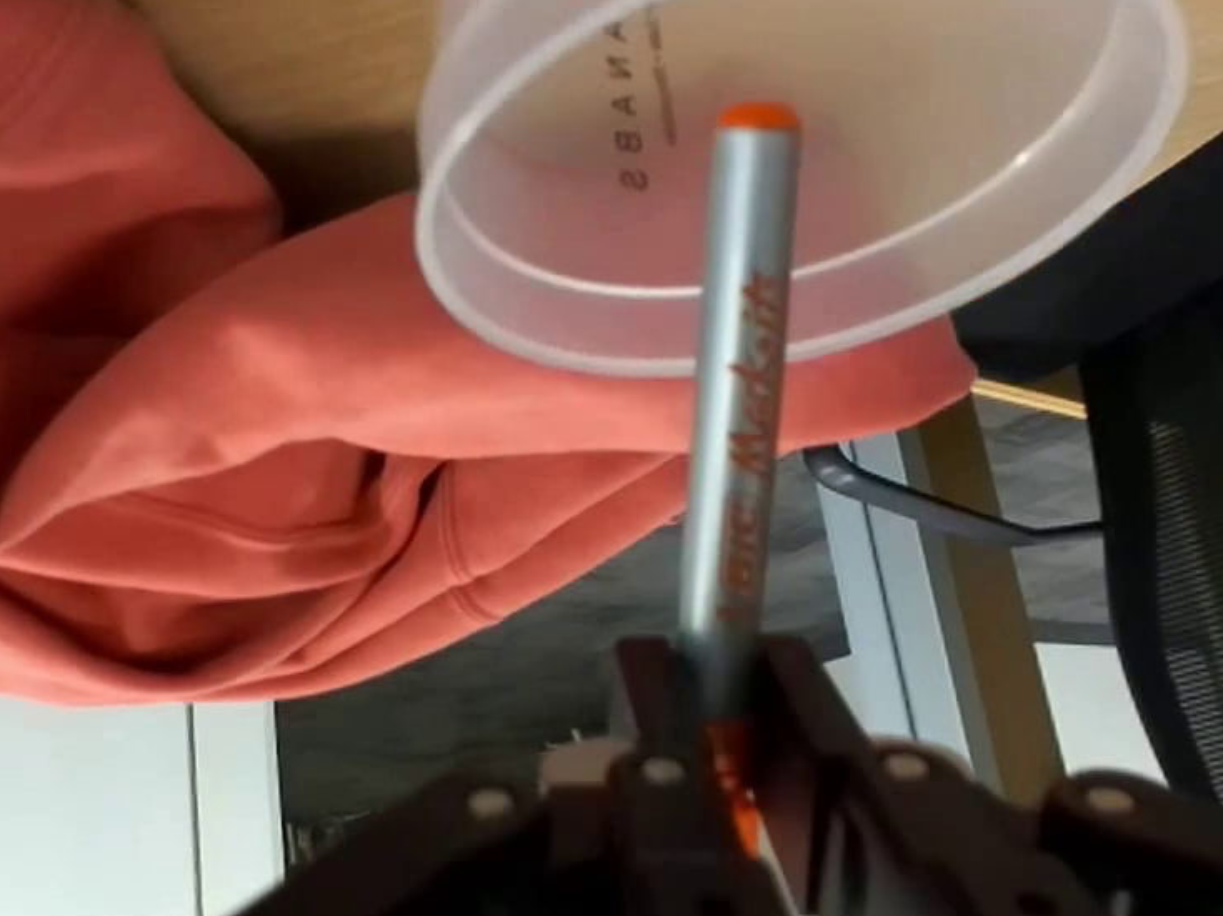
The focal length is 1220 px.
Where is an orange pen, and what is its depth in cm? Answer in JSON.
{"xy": [743, 365], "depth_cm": 14.9}
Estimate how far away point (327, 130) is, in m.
0.303
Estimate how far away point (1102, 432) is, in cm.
116.0
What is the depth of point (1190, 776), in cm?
112.1
